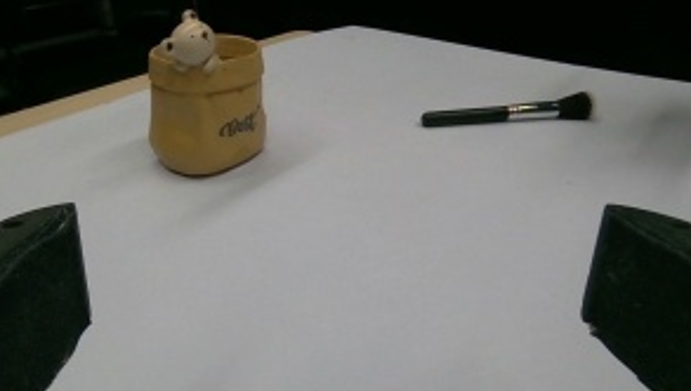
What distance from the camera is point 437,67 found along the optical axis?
1.947 ft

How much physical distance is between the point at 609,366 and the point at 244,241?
18.6 cm

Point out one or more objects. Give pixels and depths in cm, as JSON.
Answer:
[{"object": "cup", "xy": [206, 107], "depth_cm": 32.3}, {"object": "brush", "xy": [505, 111], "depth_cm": 44.5}]

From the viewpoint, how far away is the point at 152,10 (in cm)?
171.2

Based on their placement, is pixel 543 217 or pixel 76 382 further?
pixel 543 217

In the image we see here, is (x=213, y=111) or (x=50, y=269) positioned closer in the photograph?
(x=50, y=269)

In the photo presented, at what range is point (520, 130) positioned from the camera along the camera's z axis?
1.449ft

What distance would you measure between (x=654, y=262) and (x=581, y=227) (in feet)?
0.82

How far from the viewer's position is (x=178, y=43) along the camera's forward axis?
295 mm

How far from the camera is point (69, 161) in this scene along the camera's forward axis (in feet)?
1.18

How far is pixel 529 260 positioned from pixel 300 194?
142 mm

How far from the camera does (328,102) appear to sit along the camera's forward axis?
48.1cm

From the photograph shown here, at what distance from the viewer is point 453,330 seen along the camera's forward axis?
0.768ft

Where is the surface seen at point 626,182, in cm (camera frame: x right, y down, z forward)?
(19.1, -0.8, 37.0)

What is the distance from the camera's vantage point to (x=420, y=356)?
220 millimetres

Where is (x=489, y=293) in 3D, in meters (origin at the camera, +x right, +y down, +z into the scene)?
(0.071, 0.049, 0.259)

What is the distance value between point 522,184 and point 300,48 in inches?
14.98

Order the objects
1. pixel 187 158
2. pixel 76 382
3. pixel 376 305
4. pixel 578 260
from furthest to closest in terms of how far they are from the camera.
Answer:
1. pixel 187 158
2. pixel 578 260
3. pixel 376 305
4. pixel 76 382
